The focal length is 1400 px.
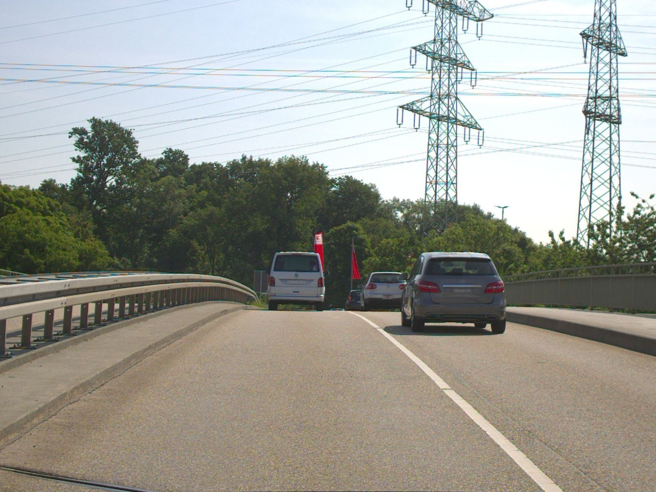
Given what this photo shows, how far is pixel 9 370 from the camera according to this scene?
12.9 meters

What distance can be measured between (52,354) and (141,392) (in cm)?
216

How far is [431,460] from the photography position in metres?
9.44

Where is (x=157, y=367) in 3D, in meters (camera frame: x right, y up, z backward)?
(-1.96, -1.38, -16.09)

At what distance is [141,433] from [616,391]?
595cm

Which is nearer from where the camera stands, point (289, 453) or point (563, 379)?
point (289, 453)

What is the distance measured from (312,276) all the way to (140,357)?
2926 cm

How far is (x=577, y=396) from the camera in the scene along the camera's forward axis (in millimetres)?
13989

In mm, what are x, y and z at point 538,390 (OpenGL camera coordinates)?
(2174, -1480, -14515)

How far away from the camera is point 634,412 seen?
12.5m

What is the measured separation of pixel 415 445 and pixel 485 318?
15.5 m

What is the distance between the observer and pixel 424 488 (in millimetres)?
8270

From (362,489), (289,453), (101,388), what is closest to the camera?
(362,489)

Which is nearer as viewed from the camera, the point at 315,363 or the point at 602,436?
the point at 602,436

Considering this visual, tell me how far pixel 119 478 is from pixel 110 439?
1.56m

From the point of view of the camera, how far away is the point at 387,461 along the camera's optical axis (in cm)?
939

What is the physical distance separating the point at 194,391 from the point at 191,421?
2.38 metres

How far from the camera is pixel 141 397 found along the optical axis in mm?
12830

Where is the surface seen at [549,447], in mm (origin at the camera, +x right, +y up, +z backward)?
(1614, -1460, -10236)

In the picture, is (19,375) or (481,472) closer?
(481,472)

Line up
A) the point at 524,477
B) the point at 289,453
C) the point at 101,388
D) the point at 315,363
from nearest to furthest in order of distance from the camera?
the point at 524,477 < the point at 289,453 < the point at 101,388 < the point at 315,363

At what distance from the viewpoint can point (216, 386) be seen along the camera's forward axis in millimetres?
14121

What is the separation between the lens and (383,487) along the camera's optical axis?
8.36m
